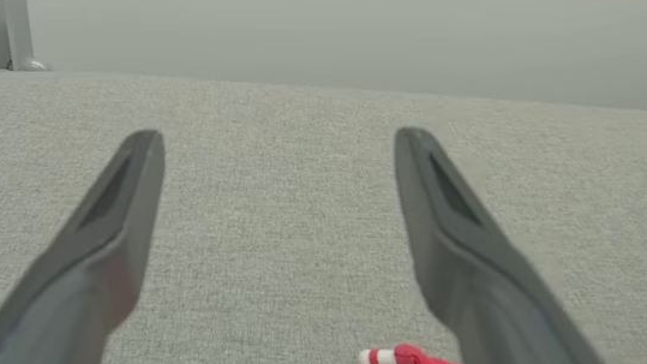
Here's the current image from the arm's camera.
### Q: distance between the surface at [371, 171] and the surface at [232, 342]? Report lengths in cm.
I'd say 15.4 centimeters.

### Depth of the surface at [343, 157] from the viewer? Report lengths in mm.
Around 389 millimeters.

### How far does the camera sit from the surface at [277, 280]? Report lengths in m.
Estimated at 0.295 meters.

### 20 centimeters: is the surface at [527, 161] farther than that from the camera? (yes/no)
yes

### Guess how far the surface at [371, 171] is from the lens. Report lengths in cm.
It's 37.8 centimeters away.

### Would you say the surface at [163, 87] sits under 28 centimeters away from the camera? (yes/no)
no

